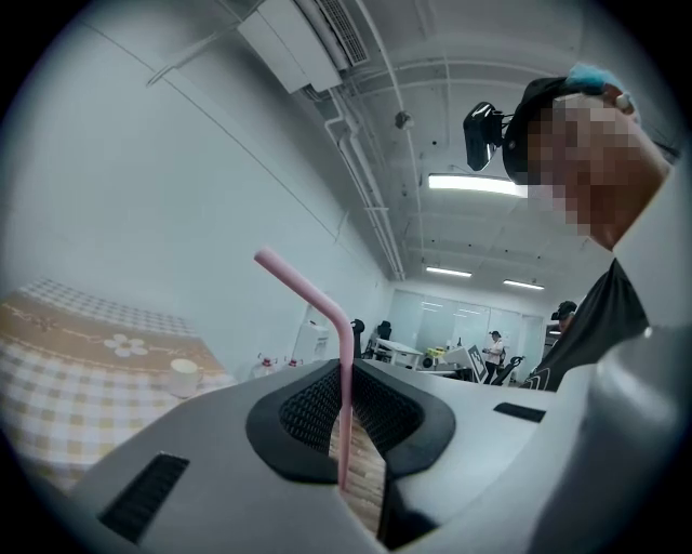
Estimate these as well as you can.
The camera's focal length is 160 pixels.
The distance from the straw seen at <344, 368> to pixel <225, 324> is 139.8 cm.
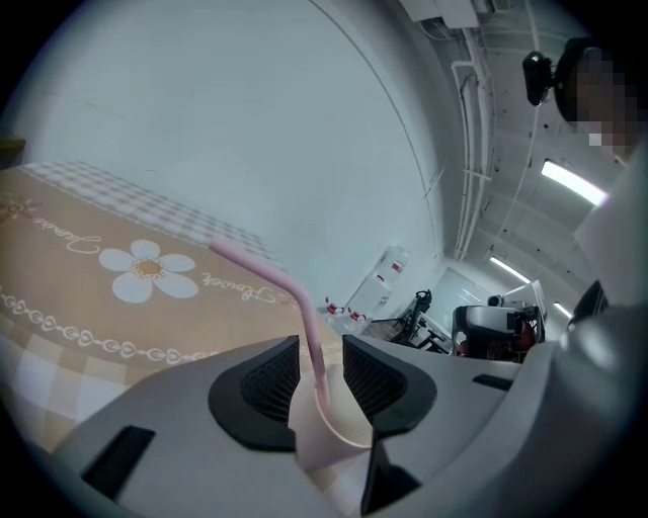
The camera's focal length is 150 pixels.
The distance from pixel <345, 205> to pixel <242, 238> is 71.4 cm.
